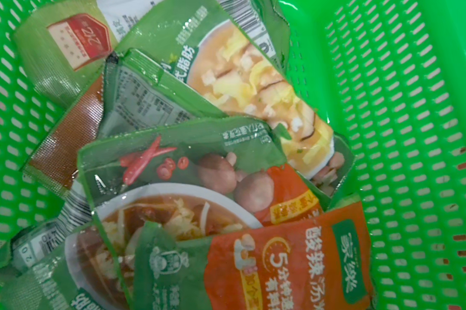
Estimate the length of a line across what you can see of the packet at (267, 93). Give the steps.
Actual span: about 12.6 cm
Edges: (148, 13), (333, 138)
Span in pixels = sqrt((333 - 148)^2 + (138 - 13)^2) = 223 px
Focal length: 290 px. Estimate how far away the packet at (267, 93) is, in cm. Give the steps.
Depth = focal length * actual span / span in pixels = 290 * 12.6 / 223 = 16.4 cm
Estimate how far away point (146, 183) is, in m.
0.119
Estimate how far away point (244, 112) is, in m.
0.156
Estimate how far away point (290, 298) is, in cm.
12.6
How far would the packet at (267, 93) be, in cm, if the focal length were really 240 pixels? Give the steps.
Depth = focal length * actual span / span in pixels = 240 * 12.6 / 223 = 13.6 cm
